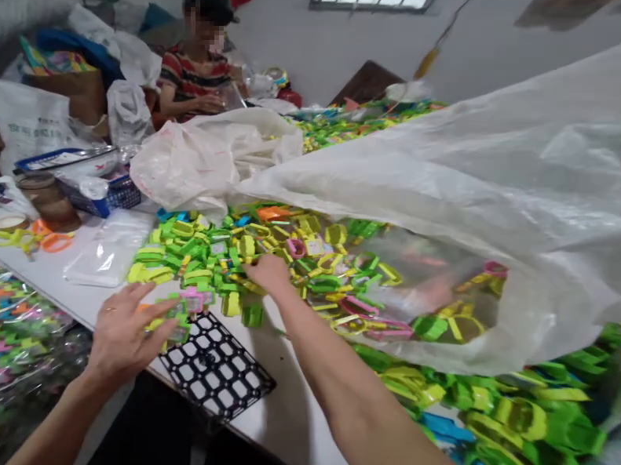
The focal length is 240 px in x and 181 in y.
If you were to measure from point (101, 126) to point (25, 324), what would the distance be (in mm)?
1764

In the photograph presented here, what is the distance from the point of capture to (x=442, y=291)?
485 mm

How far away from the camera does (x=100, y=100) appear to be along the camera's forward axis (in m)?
1.29

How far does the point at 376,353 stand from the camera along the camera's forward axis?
0.42 m

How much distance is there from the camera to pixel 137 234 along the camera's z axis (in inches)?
19.91

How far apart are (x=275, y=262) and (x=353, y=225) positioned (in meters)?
0.24

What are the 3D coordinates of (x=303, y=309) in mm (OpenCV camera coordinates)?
(-11, 139, 335)

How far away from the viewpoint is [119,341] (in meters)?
0.18

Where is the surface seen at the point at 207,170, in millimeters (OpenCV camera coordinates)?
(-221, -182, 510)

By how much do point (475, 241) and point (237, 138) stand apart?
58.7cm

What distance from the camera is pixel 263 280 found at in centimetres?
39.2

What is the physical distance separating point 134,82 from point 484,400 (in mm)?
2315

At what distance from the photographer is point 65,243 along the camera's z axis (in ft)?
1.29

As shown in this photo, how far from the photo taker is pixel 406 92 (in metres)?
1.41

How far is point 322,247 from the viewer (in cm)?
52.7

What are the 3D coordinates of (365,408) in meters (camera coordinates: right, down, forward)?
(0.048, 0.211, 0.231)

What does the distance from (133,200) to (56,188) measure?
198 millimetres
